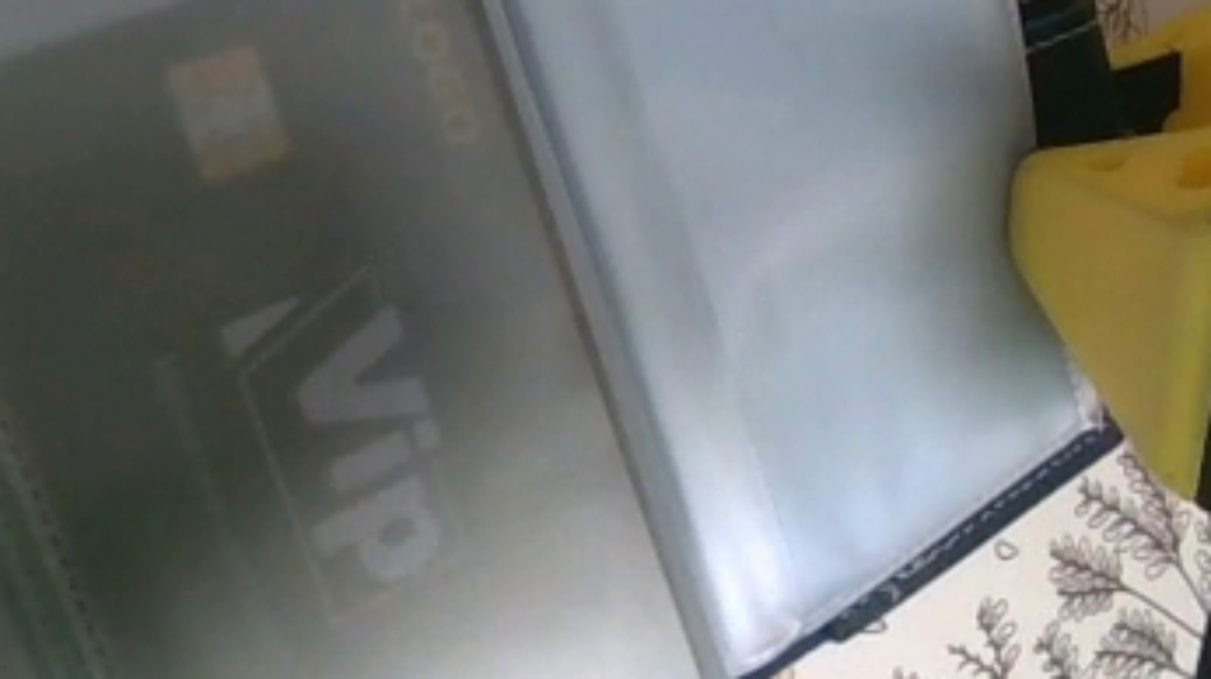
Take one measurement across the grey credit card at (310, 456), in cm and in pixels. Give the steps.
Physical size ≈ 5.3 cm
Edges: (57, 542), (594, 362)
Size in the image = √((594 − 57)² + (542 − 362)²) = 566 px
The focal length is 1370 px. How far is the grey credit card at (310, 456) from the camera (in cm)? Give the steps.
Depth = focal length × physical size ÷ size in the image = 1370 × 5.3 ÷ 566 = 12.8 cm
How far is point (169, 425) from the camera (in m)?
0.119
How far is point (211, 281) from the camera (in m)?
0.120
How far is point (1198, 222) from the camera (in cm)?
13.6
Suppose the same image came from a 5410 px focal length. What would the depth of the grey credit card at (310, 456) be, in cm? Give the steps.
Depth = focal length × physical size ÷ size in the image = 5410 × 5.3 ÷ 566 = 50.7 cm
